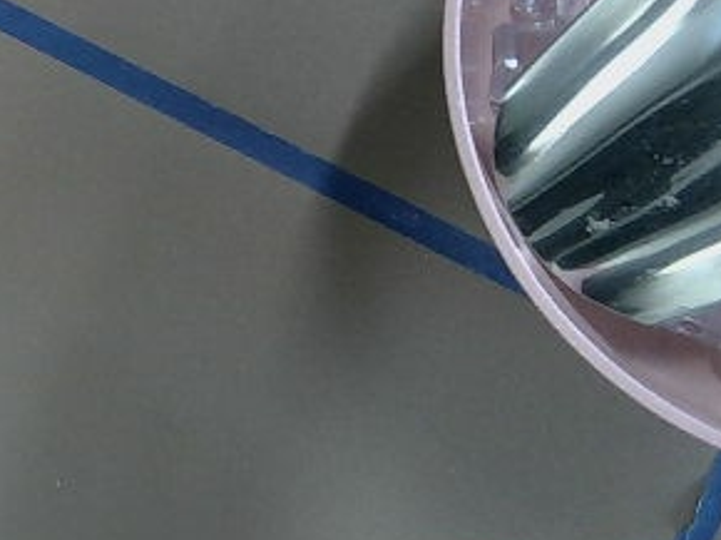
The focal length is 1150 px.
- Point (232, 334) and point (585, 235): which is further from the camera?
- Point (232, 334)
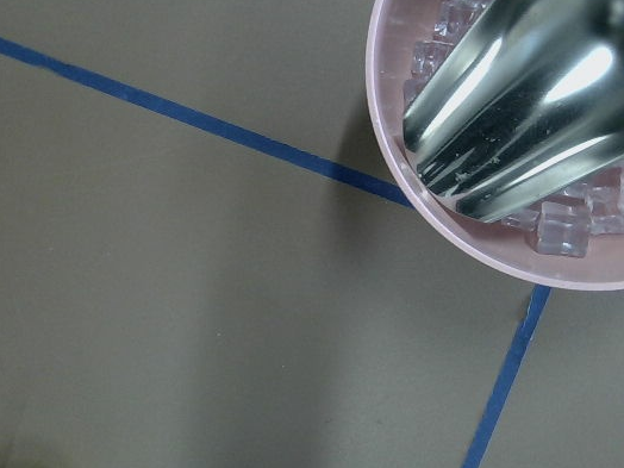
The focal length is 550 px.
- Point (526, 50) and point (25, 144): which is further from the camera?
- Point (25, 144)
